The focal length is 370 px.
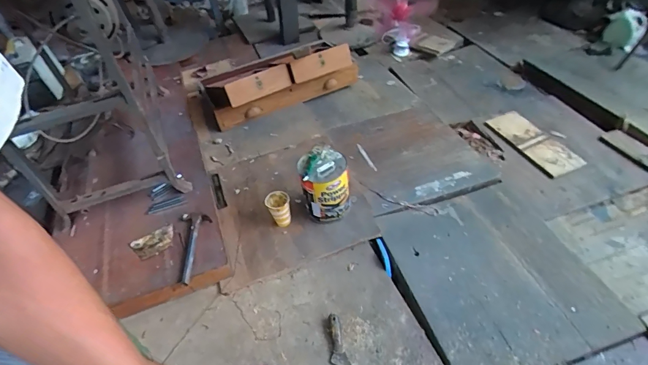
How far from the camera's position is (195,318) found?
1.12 metres

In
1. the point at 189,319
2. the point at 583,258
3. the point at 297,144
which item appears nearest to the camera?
the point at 189,319

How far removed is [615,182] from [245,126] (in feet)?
5.22

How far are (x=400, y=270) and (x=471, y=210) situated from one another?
41.0 centimetres

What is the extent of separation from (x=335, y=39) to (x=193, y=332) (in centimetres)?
223.9

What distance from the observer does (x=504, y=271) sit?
118.0 centimetres

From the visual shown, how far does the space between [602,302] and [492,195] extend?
491 mm

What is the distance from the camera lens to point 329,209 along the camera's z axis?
1.25 metres

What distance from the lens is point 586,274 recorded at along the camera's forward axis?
46.05 inches

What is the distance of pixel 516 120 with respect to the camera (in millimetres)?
1753

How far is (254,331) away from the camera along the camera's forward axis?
3.546 feet

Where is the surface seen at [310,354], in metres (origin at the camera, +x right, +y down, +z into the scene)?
(-0.038, 0.476, 1.019)

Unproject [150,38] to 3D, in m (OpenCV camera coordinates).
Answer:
(-1.112, -0.923, 2.373)

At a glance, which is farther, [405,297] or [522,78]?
[522,78]

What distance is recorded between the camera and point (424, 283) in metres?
1.15

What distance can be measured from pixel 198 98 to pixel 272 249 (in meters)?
1.14

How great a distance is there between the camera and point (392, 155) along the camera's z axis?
1.56 m

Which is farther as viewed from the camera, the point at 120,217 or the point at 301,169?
the point at 120,217

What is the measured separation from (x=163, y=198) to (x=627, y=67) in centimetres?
243.4

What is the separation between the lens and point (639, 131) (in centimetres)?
167.2

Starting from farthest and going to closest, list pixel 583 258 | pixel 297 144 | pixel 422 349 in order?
pixel 297 144, pixel 583 258, pixel 422 349

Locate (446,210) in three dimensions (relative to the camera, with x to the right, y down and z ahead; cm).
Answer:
(45.7, 10.4, 137.4)
